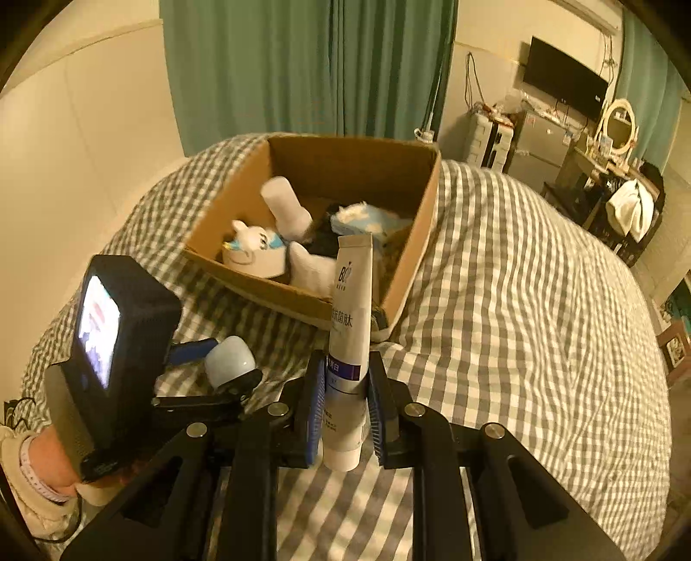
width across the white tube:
1.7 cm
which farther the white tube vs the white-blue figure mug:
the white-blue figure mug
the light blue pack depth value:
25.9 cm
